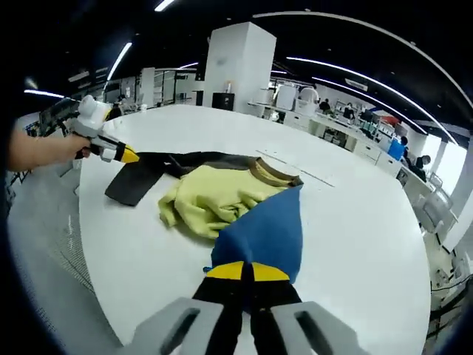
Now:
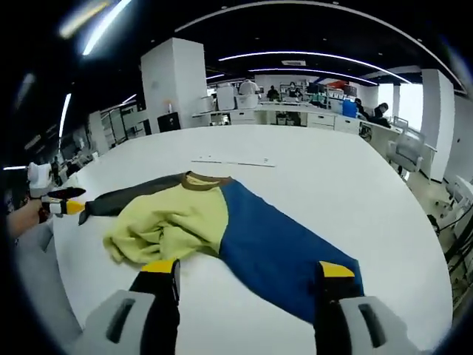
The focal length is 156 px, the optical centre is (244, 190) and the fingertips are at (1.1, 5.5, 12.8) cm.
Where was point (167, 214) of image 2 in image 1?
[246, 197]
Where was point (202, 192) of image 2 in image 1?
[270, 186]
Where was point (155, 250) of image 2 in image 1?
[222, 228]
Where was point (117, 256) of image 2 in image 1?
[172, 220]
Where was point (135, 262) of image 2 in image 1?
[197, 234]
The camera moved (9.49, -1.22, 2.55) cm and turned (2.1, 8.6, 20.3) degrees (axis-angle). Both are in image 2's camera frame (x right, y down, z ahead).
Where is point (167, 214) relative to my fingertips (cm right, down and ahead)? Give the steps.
In image 1: (246, 197)
Lens distortion: too large to triangulate
Depth by eye ≈ 22.4 cm
Right of the camera ≈ -12.1 cm
Down from the camera ≈ 3.9 cm
From the fingertips = (right, down, depth) - fingertips = (-12.1, 3.9, 22.4) - (1.1, 5.5, 12.8) = (-13.2, -1.6, 9.6) cm
Between the fingers? no
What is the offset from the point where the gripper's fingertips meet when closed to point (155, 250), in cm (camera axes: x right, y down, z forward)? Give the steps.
In image 1: (222, 228)
Lens distortion: too large to triangulate
Depth by eye ≈ 19.6 cm
Right of the camera ≈ -13.4 cm
Down from the camera ≈ 9.0 cm
From the fingertips = (right, down, depth) - fingertips = (-13.4, 9.0, 19.6) - (1.1, 5.5, 12.8) = (-14.5, 3.5, 6.8) cm
Between the fingers? no
